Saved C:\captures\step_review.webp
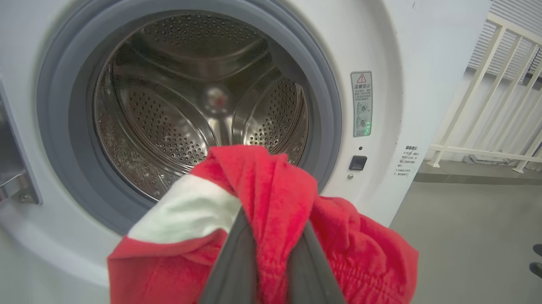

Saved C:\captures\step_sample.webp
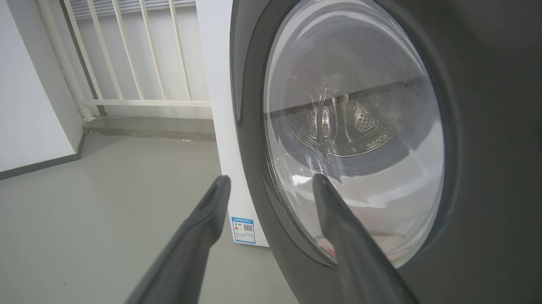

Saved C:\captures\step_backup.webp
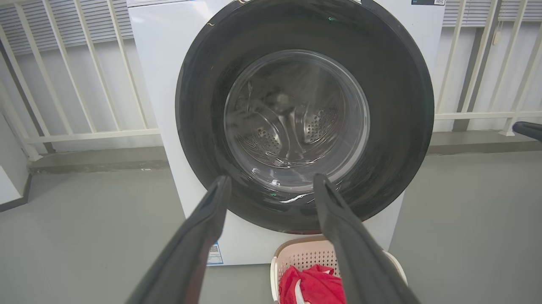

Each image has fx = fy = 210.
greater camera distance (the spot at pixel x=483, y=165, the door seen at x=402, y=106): The spot at pixel x=483, y=165
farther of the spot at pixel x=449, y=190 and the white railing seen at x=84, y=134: The white railing seen at x=84, y=134
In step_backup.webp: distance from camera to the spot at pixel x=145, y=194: 1040 millimeters
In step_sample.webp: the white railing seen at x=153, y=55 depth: 1256 millimeters
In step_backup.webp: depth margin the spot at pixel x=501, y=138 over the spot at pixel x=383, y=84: 907 millimeters
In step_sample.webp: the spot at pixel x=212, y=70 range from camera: 411 millimeters
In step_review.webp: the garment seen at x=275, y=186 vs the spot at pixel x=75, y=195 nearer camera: The garment seen at x=275, y=186
